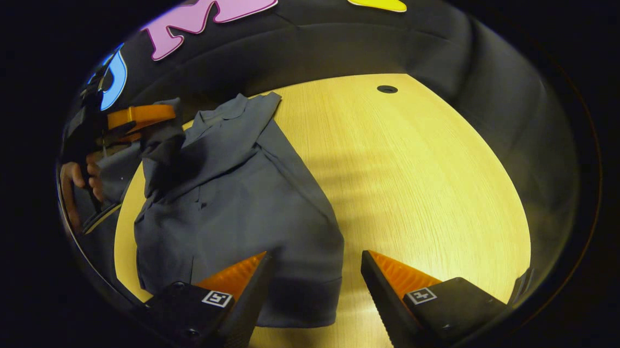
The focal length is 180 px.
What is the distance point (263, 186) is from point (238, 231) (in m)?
0.083

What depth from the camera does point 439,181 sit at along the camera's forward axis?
0.646 ft

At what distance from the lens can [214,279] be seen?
3.27 inches

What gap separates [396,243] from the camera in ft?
0.536

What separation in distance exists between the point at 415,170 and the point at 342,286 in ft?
0.645

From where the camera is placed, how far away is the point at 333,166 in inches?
9.95

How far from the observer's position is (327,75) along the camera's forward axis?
0.467 meters

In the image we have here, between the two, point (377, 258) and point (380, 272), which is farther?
point (377, 258)

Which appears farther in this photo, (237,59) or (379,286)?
(237,59)

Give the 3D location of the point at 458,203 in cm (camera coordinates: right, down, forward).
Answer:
(19.9, 4.2, 16.8)

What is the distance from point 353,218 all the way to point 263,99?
0.392 metres

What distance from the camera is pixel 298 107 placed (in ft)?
1.280

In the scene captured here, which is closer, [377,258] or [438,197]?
[377,258]

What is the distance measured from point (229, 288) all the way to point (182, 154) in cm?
34.3

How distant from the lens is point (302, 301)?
14.0cm

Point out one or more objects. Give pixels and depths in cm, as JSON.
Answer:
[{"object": "yellow wooden table", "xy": [426, 171], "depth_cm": 21.1}, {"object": "dark grey button shirt", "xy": [246, 199], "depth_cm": 24.4}]

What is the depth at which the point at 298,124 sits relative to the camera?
343 mm

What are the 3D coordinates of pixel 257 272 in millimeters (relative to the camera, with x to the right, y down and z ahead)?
(-38, 79, 102)
